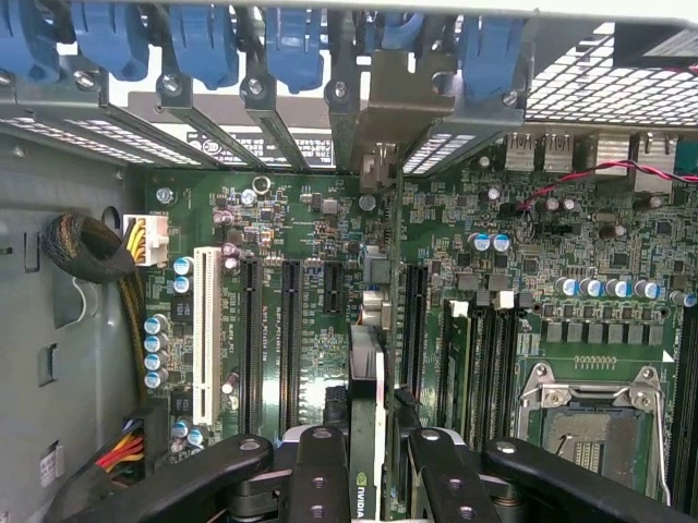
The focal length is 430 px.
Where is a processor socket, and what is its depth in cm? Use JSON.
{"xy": [594, 424], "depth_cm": 22.1}
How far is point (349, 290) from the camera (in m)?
0.216
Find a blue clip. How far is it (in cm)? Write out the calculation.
Position in the image: (295, 43)
Opposite edges: (267, 51), (320, 49)
Size in the image = sqrt((320 - 267)**2 + (51 - 49)**2) = 53 px
Real size ~ 1.1 cm
Depth = focal length * real size / size in the image = 430 * 1.1 / 53 = 8.9 cm
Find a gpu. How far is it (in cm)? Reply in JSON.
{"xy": [370, 376], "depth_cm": 13.1}
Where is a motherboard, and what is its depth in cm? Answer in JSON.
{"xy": [305, 217], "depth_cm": 21.3}
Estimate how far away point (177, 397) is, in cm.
21.6
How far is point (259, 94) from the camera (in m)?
0.102
